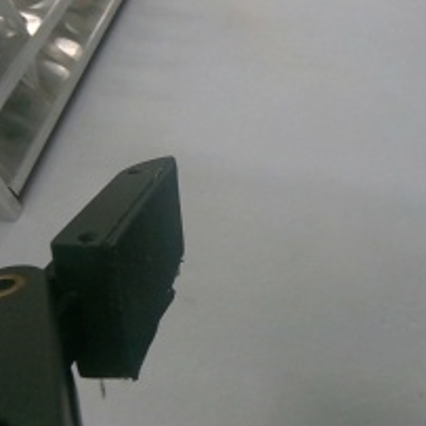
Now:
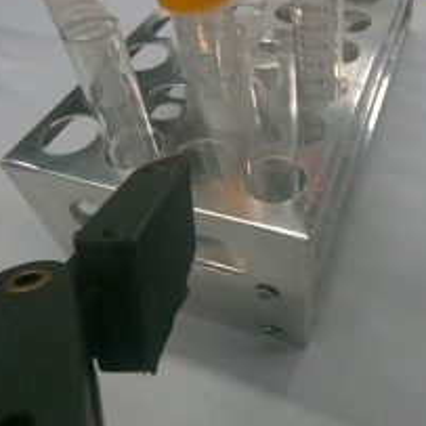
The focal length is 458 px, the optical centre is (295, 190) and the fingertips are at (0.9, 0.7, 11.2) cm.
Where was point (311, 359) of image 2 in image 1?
[20, 230]
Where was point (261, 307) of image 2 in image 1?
out of view
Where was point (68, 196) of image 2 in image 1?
out of view
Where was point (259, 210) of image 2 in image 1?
out of view
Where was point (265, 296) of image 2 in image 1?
out of view
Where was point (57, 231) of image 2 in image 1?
out of view
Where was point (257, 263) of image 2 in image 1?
out of view
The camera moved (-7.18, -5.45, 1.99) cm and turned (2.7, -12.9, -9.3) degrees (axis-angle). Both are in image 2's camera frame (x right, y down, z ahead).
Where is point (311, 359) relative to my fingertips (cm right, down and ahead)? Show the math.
Same point in image 1: (20, 230)
Lens distortion: small
Corrected for the turn = (20, 230) rotated by (-2.7, 12.9, 9.3) degrees = (140, 214)
Parallax in x = 140 − 311 = -171 px
Pixels from centre = 140 − 295 = -155 px
Depth = (focal length × move right − pixels from centre × move ahead) / parallax = (458 × (-7.18) − (-155) × 1.99) / (-171) = (-3288.44 − (-308.45)) / (-171) = -2979.99 / (-171) = 17.4 cm
Right of the camera = (x − centre x) × depth / focal length = (311 − 295) × 17.4 / 458 = 0.6 cm
Down from the camera = (y − centre y) × depth / focal length = (359 − 190) × 17.4 / 458 = 6.4 cm
Offset = (right, down, depth) − fingertips = (0.6, 6.4, 17.4) − (0.9, 0.7, 11.2) = (-0.3, 5.7, 6.2) cm
Between the fingers? no
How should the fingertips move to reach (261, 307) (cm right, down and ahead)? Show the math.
Same point in image 1: out of view, so can't triangulate
Depth by eye ≈ 15.9 cm
Right of the camera = (x − centre x) × depth / focal length = (261 − 295) × 15.9 / 458 = -1.2 cm
Down from the camera = (y − centre y) × depth / focal length = (307 − 190) × 15.9 / 458 = 4.1 cm
Offset = (right, down, depth) − fingertips = (-1.2, 4.1, 15.9) − (0.9, 0.7, 11.2) = (-2.1, 3.4, 4.7) cm
Between the fingers? no
